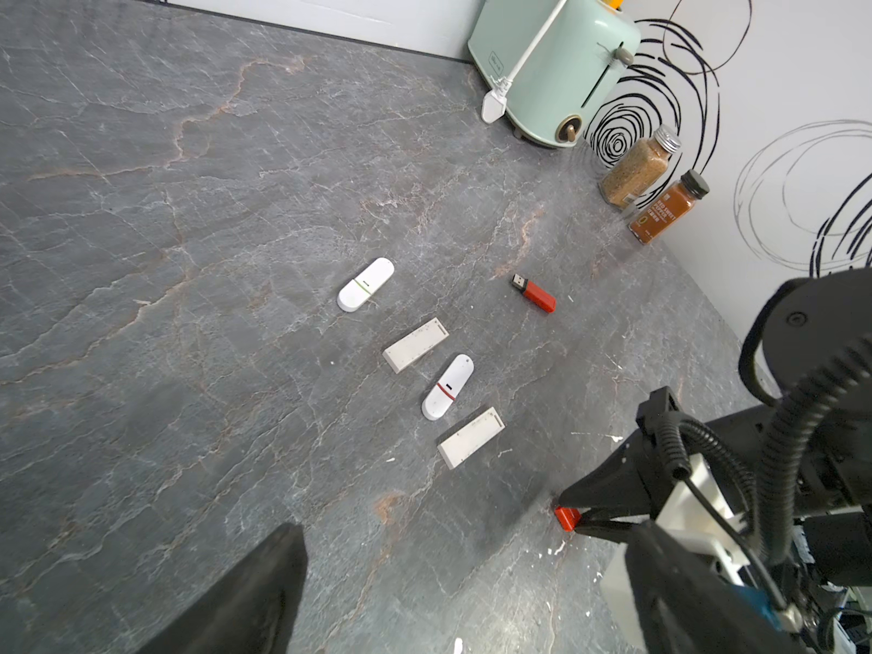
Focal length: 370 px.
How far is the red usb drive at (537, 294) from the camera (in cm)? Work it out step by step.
Actual size ≈ 5.4 cm
Opposite edges: (513, 277), (555, 308)
Size in pixels = √((555 − 513)² + (308 − 277)²) = 52 px
Distance from the camera = focal length × actual size ÷ size in pixels = 370 × 5.4 ÷ 52 = 38.4 cm
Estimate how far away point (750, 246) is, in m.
0.613
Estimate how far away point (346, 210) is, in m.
0.315
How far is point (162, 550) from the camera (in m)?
0.167
